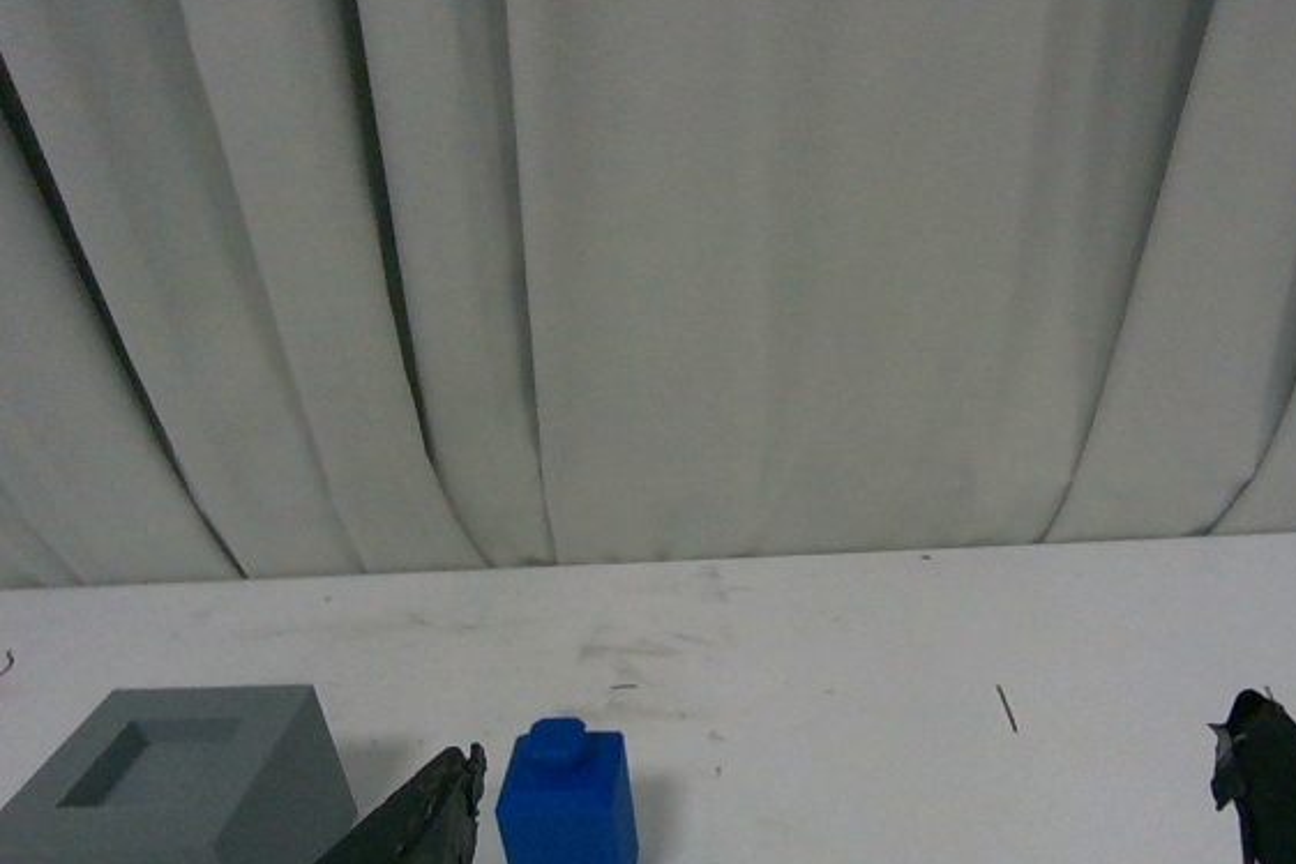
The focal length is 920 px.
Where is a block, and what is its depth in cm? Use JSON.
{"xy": [566, 812], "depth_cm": 34.5}
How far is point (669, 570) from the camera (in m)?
0.623
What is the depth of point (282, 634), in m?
0.573
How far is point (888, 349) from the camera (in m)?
0.529
